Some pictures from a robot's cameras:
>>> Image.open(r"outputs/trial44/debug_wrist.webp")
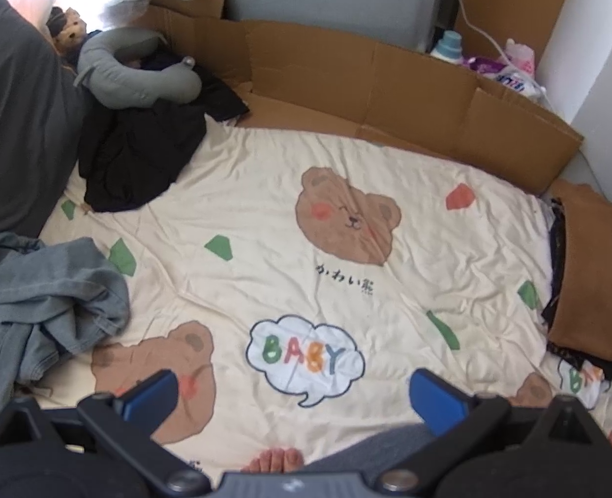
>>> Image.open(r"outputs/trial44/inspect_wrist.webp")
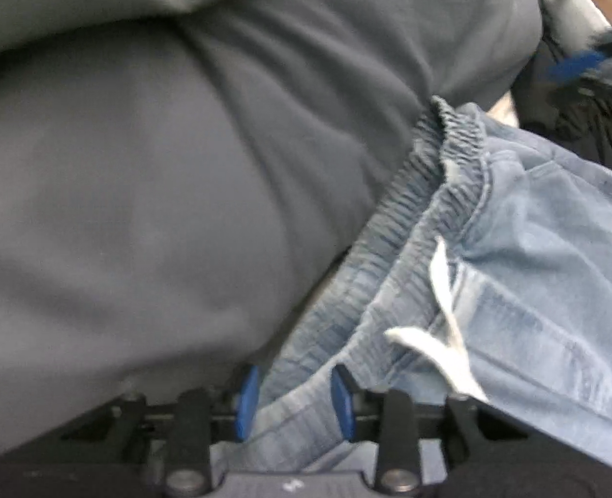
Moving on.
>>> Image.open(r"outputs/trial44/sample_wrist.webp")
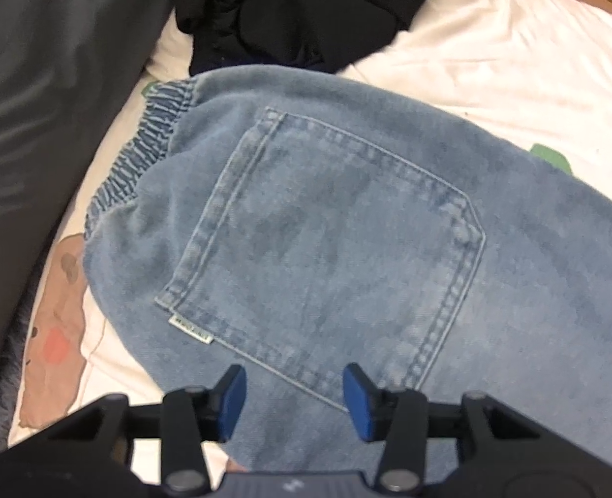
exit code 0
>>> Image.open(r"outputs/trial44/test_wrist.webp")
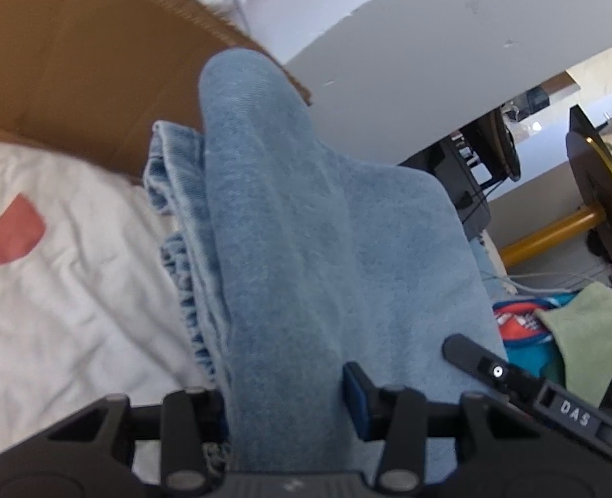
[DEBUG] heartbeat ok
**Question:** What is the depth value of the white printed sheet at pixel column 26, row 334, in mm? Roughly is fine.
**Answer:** 205

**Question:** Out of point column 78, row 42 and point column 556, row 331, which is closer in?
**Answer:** point column 78, row 42

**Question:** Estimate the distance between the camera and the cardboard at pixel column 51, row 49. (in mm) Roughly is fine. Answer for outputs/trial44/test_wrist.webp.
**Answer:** 236

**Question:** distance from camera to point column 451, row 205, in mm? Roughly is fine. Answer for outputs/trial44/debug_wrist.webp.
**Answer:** 673

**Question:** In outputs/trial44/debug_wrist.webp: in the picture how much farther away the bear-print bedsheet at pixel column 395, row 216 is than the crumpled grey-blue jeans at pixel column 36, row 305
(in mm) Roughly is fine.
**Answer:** 192

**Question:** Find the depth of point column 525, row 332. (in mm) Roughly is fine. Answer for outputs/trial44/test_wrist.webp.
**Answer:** 373

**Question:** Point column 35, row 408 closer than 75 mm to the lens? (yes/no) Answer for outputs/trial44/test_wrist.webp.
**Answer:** no

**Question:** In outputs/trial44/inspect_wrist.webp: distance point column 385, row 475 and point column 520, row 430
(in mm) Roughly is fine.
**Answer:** 39

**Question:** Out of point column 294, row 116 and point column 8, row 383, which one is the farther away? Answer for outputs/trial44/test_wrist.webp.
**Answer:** point column 8, row 383

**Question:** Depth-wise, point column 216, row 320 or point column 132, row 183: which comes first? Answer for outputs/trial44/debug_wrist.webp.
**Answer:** point column 216, row 320

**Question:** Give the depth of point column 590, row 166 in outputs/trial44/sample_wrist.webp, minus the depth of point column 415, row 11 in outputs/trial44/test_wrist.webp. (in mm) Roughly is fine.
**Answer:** -100

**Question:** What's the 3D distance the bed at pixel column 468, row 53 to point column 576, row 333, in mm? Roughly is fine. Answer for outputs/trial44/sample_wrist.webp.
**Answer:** 239

